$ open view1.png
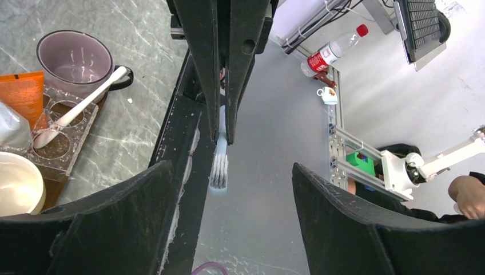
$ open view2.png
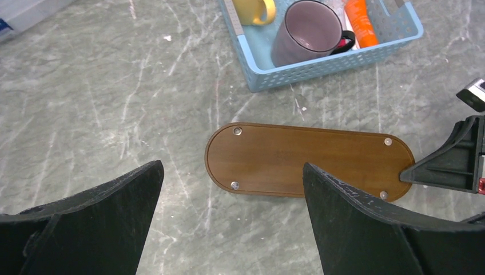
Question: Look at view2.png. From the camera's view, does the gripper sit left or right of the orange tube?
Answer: Left

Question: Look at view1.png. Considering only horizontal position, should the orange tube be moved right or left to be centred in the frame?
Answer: Right

